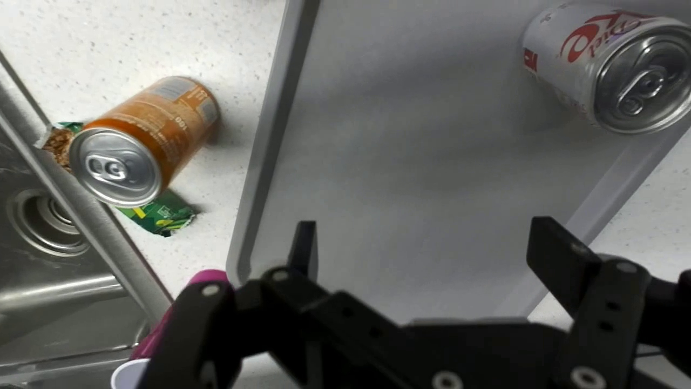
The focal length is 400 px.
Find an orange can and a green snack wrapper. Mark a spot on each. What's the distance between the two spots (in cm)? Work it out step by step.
Orange can: at (157, 132), depth ≈ 23.4 cm
Green snack wrapper: at (164, 214), depth ≈ 34.2 cm
Offset in the image plane ≈ 7.0 cm
Depth offset = 34.2 − 23.4 = 10.8 cm
Distance = √(offset in the image plane² + depth offset²) = √(7.0² + 10.8²) = 12.9 cm
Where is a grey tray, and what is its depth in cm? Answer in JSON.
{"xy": [399, 157], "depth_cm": 33.6}
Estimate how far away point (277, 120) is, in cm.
31.9
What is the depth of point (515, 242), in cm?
37.7
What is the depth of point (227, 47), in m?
0.295
